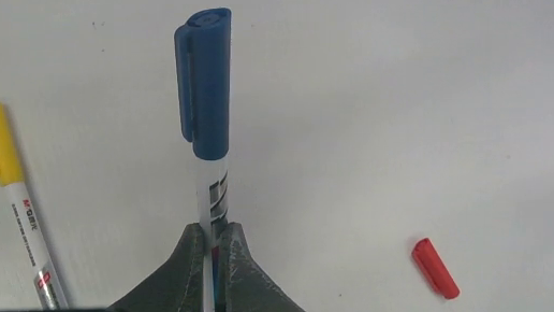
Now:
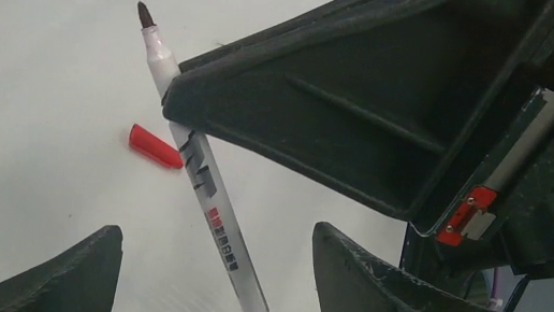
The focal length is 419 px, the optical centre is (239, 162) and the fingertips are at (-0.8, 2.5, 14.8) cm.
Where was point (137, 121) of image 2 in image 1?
[429, 235]
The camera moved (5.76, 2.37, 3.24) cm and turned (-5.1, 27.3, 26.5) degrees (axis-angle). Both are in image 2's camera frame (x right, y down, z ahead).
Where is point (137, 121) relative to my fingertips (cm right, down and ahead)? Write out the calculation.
Same point in image 1: (429, 235)
Lens distortion: small
Corrected for the turn = (429, 235) rotated by (5.1, -27.3, -26.5) degrees = (226, 153)
Shift in x = 226 - 137 = 89 px
Pixels from centre = 226 - 239 = -13 px
Depth = (focal length * move right - pixels from centre * move ahead) / shift = (419 * 5.76 - (-13) * 3.24) / 89 = (2413.44 - (-42.12)) / 89 = 2455.56 / 89 = 27.6 cm
Right of the camera = (x - centre x) * depth / focal length = (137 - 239) * 27.6 / 419 = -6.7 cm
Down from the camera = (y - centre y) * depth / focal length = (121 - 162) * 27.6 / 419 = -2.7 cm
Offset = (right, down, depth) - fingertips = (-6.7, -2.7, 27.6) - (-0.8, 2.5, 14.8) = (-5.9, -5.2, 12.8) cm
Between the fingers? no
